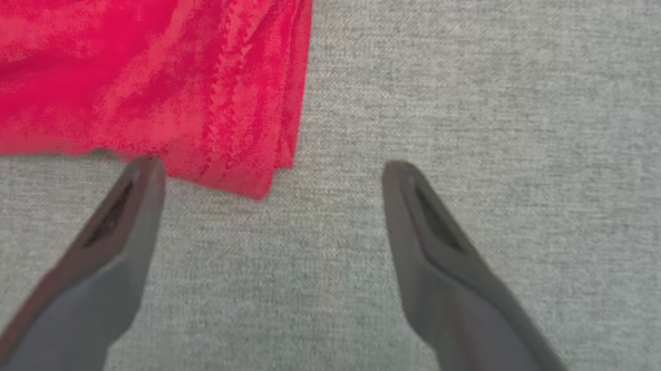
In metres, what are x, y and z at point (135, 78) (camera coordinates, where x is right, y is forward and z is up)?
(-0.046, 0.123, 0.025)

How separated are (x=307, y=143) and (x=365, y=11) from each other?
3.9 cm

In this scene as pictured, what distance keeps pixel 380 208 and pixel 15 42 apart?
4.00 inches

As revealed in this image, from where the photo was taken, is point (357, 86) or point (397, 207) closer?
point (397, 207)

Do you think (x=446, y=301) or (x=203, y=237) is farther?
(x=203, y=237)

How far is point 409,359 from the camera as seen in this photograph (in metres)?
0.15

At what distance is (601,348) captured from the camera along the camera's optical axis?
155 millimetres

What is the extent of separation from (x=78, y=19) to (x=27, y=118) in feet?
0.09

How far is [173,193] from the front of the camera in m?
0.14

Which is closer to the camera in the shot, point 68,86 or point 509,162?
point 68,86

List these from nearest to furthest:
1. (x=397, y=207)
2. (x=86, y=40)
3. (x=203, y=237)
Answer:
(x=397, y=207)
(x=86, y=40)
(x=203, y=237)

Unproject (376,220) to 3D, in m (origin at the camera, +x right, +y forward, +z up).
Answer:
(0.011, 0.147, -0.009)

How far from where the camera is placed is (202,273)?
145 mm

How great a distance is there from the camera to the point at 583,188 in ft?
0.50

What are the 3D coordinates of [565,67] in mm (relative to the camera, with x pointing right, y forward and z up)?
(62, 152, 32)

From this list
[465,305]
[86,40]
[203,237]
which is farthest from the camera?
[203,237]

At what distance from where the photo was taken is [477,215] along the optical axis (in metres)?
0.15

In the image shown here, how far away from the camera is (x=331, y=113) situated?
145 mm

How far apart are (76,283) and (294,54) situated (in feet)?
0.28

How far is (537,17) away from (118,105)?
112mm

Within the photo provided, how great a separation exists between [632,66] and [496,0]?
4.0 centimetres

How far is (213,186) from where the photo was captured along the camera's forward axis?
142 mm

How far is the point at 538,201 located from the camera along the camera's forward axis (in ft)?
0.50
